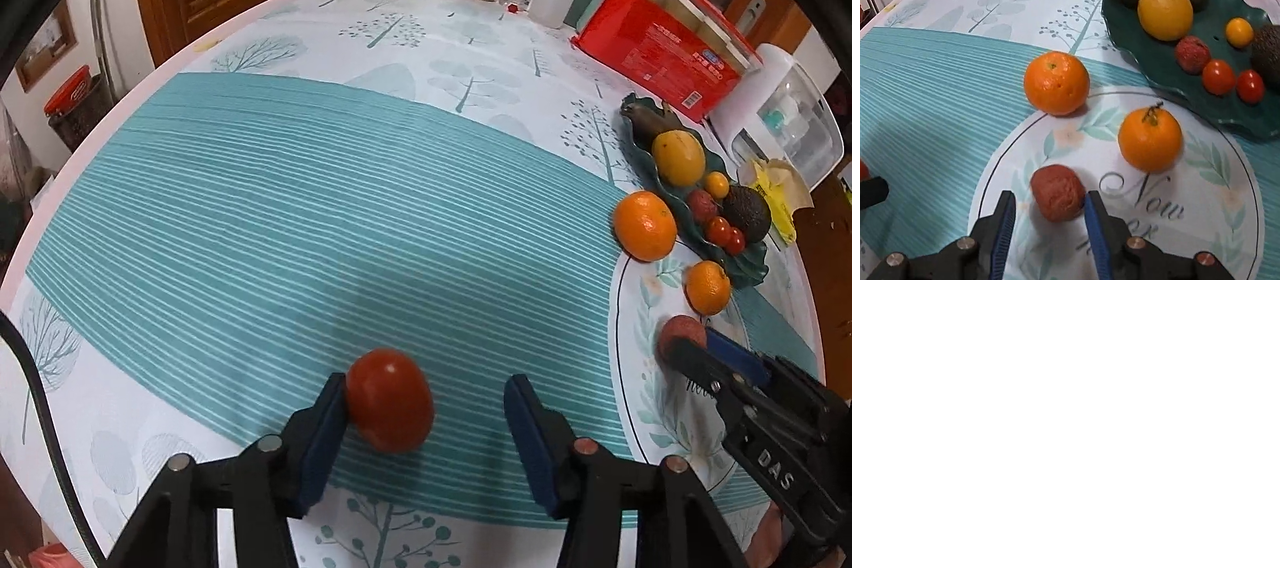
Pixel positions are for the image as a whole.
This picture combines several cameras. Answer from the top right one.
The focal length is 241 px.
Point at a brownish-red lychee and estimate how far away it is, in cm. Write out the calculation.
Location: (1057, 193)
Edges: (1047, 166), (1071, 220)
Size in the image = √((1071 - 1047)² + (220 - 166)²) = 59 px
Physical size ≈ 3.2 cm
Depth = focal length × physical size / size in the image = 241 × 3.2 / 59 = 13.1 cm
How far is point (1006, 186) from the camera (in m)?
0.15
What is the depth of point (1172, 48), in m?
0.18
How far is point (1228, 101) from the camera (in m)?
0.15
